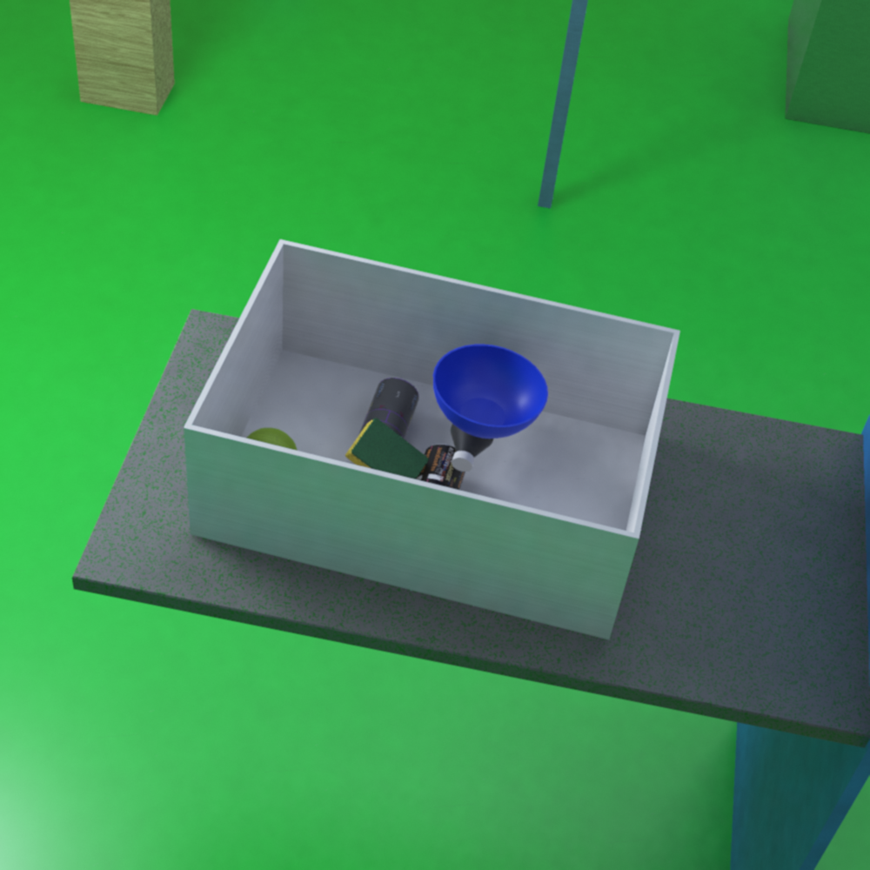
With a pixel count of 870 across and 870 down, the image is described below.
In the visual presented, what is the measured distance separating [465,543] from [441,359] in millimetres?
289

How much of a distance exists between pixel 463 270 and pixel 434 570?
6.279ft

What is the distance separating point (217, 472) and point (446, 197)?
218.3cm

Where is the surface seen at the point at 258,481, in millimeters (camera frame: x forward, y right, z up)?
(1949, -233, -62)

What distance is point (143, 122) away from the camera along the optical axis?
13.514 feet

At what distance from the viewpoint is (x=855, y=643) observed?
6.681 feet

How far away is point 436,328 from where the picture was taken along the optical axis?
2217mm

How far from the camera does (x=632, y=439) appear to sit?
2261 mm

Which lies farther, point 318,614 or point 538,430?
point 538,430

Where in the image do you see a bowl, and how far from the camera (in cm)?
[489, 390], 213.3 cm

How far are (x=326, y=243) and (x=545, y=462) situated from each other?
176.4 centimetres

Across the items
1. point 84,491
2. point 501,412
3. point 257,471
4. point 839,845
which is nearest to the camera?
point 257,471

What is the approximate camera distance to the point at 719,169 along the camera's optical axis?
419.4 cm

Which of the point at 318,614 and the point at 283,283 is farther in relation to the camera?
the point at 283,283

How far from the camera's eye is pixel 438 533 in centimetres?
193.4

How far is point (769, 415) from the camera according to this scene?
11.603 feet

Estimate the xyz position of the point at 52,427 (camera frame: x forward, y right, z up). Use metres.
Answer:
(3.320, -0.861, 0.017)

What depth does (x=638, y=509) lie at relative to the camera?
6.207ft
